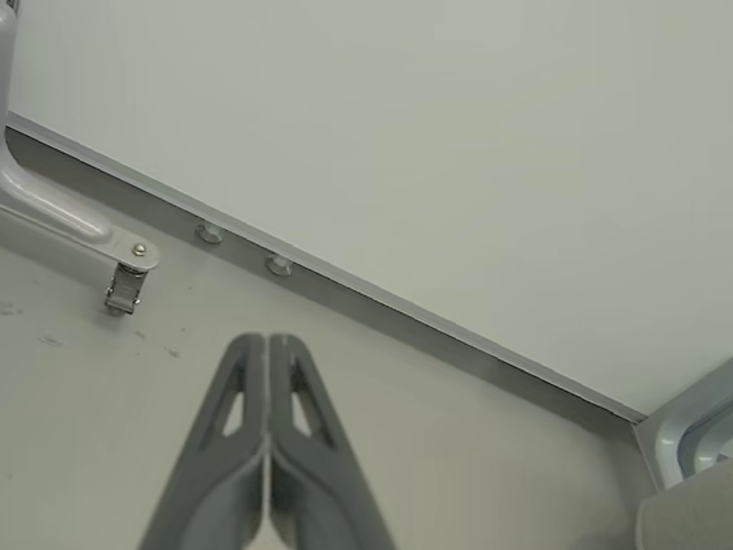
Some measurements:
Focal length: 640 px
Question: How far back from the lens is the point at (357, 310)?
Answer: 89.8 centimeters.

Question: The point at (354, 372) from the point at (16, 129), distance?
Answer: 49.7 centimeters.

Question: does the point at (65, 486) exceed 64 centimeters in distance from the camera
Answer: No.

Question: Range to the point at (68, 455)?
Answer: 52.1 centimeters.

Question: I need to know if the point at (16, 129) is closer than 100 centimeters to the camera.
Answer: Yes.

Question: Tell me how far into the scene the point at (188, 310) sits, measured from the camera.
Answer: 72.3 centimeters.

